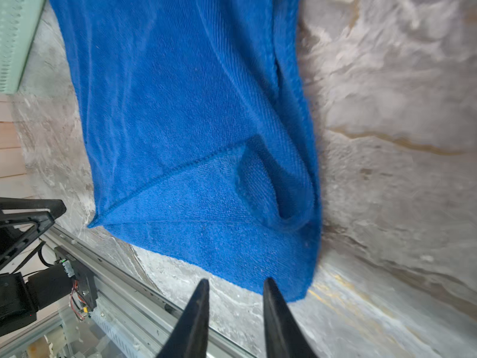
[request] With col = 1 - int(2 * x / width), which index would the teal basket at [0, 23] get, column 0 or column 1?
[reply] column 1
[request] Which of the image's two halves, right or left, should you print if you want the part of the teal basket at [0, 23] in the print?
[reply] left
